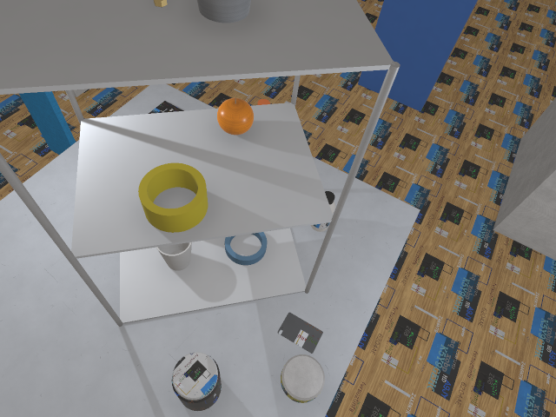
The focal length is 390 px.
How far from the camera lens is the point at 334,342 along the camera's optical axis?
2.769 ft

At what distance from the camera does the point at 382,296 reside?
6.220ft

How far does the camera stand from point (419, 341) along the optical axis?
1.79 m

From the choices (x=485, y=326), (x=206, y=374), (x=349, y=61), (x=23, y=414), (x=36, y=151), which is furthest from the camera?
(x=36, y=151)

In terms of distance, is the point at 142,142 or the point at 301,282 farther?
the point at 301,282

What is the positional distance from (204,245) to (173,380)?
34.2 cm

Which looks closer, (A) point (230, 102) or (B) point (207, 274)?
(A) point (230, 102)

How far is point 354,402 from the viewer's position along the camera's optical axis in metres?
1.62

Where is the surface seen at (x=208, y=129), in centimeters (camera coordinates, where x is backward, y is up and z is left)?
(-74.3, 15.0, 13.2)

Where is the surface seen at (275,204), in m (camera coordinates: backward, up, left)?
(-0.660, 0.007, 0.004)

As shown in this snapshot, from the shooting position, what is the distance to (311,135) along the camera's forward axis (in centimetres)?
246.0

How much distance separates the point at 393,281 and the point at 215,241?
1.26 m

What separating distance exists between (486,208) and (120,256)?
2068 millimetres

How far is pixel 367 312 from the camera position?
88.9 centimetres

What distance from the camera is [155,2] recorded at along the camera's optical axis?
1.387 ft

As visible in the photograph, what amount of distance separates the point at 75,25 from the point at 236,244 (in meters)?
0.62

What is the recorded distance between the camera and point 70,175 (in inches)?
40.39

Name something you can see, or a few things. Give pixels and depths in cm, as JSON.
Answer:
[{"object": "jar", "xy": [196, 380], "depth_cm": 66.6}, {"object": "card", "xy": [300, 333], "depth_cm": 84.8}]
